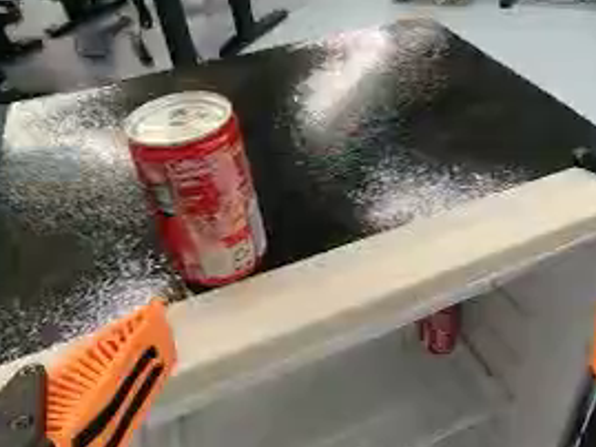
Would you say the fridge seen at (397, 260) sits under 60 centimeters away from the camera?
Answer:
yes
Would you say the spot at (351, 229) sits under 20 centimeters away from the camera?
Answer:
no
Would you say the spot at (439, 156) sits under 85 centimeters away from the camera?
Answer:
yes
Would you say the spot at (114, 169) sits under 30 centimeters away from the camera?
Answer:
no
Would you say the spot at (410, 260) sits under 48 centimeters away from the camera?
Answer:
yes
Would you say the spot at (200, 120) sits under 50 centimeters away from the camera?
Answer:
yes
